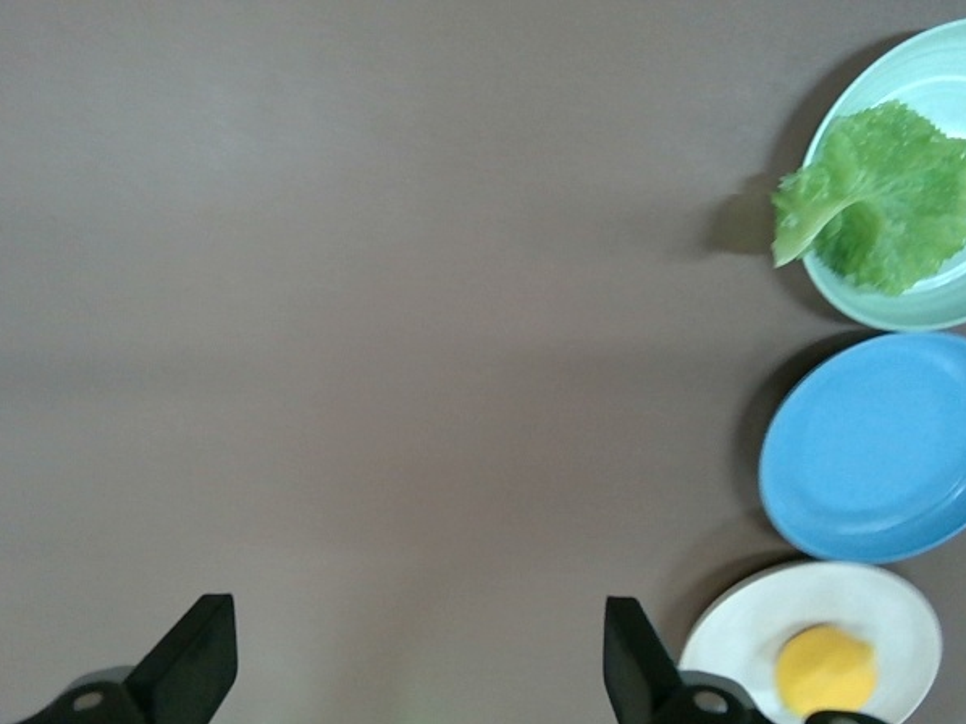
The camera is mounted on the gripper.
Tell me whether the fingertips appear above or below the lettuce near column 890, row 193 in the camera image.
Below

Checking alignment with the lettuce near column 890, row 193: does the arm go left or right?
Right

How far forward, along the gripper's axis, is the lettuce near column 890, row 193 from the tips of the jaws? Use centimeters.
Roughly 27.4 cm

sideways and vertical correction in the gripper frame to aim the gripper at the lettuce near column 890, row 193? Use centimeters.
30.3 cm to the right, 17.6 cm up

